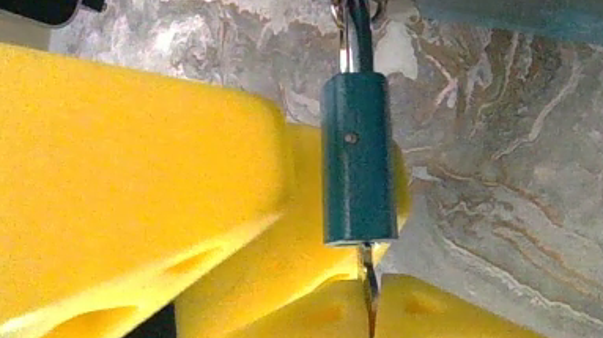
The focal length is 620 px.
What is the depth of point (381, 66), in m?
0.184
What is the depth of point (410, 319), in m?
0.077
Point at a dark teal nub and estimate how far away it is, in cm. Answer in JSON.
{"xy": [359, 211], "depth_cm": 8.3}
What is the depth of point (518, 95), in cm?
14.0
